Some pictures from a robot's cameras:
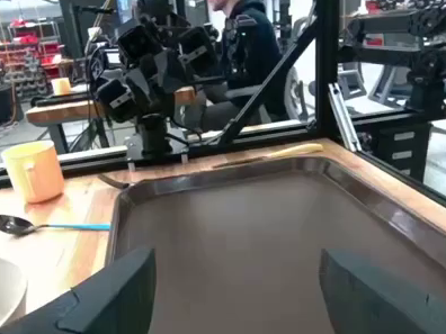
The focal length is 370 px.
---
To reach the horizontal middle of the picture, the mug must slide right.
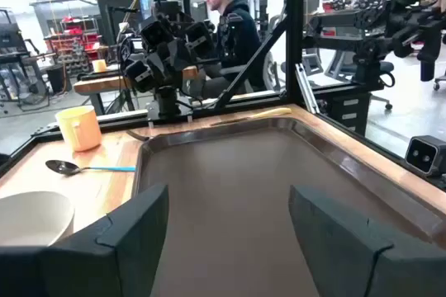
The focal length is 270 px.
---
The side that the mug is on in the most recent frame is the left.
